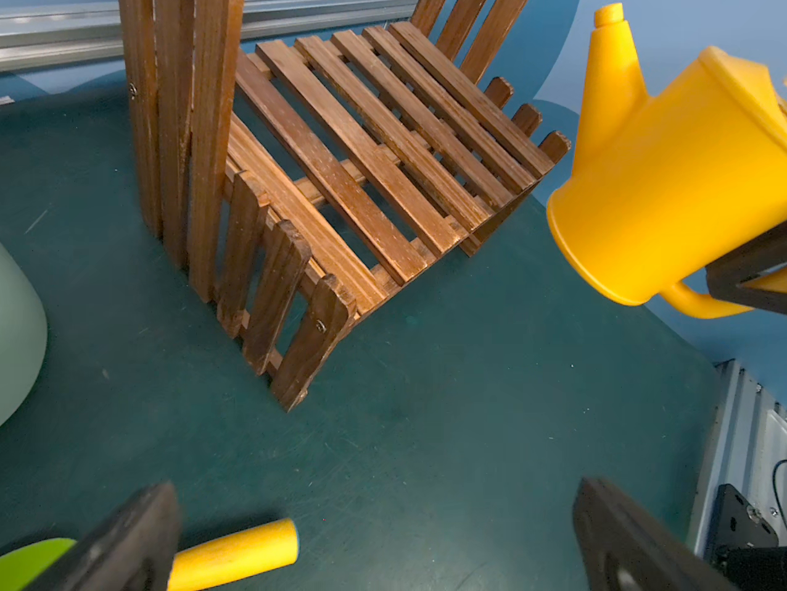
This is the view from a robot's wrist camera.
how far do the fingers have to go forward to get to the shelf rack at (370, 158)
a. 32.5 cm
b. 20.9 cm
b
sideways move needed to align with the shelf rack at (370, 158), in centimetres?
Left: 0.6 cm
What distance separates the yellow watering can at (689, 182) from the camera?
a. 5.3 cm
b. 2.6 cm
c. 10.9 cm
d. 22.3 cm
d
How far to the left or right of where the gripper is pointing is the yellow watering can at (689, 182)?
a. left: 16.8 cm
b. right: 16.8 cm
b
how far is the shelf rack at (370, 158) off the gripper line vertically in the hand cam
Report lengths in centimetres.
Up: 0.5 cm
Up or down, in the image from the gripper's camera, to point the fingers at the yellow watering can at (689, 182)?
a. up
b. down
a
